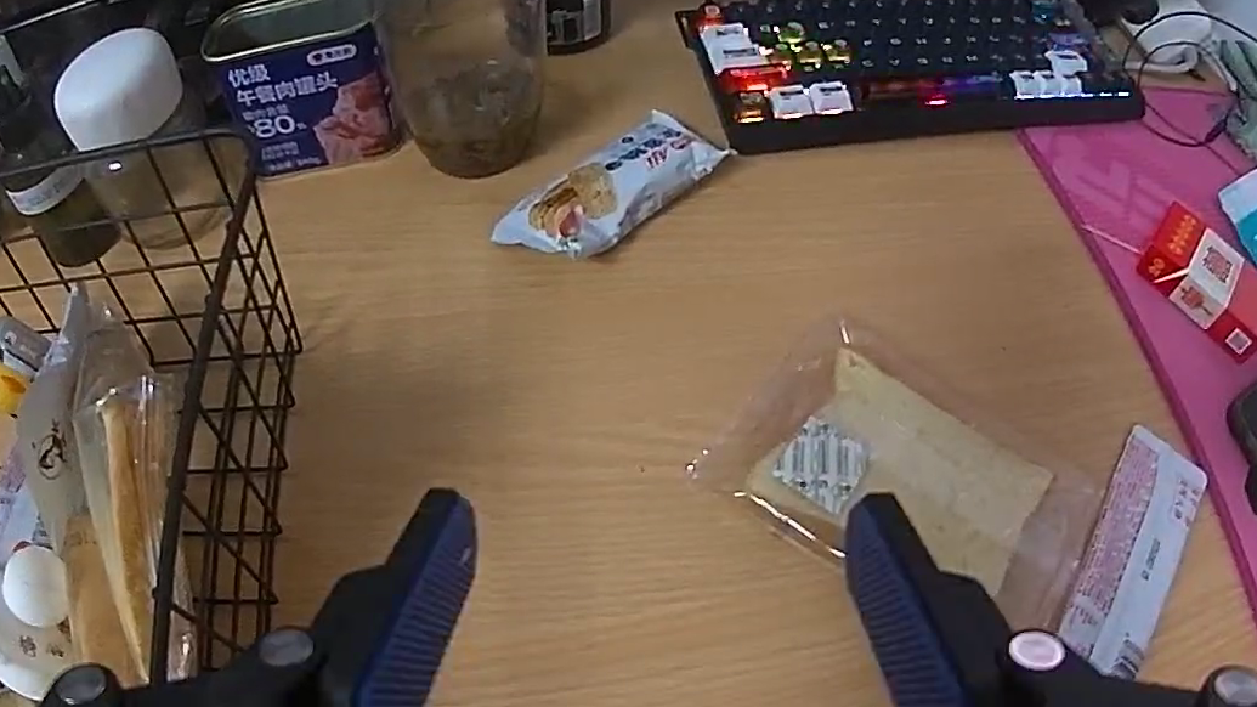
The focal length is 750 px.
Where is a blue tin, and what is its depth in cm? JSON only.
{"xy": [296, 61], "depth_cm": 32.7}
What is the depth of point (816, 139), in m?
0.40
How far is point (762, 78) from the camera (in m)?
0.41
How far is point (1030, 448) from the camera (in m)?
0.30
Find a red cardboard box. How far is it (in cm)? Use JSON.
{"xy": [1187, 259], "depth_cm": 33.4}
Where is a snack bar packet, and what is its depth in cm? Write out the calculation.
Position in the image: (634, 176)
Opposite edges: (530, 248), (696, 136)
Span in the image = √((696 - 530)² + (248 - 136)²) = 200 px
Actual span ≈ 9.9 cm
Depth = focal length · actual span / span in the image = 750 · 9.9 / 200 = 37.1 cm
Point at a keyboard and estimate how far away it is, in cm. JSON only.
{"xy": [836, 67], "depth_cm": 41.3}
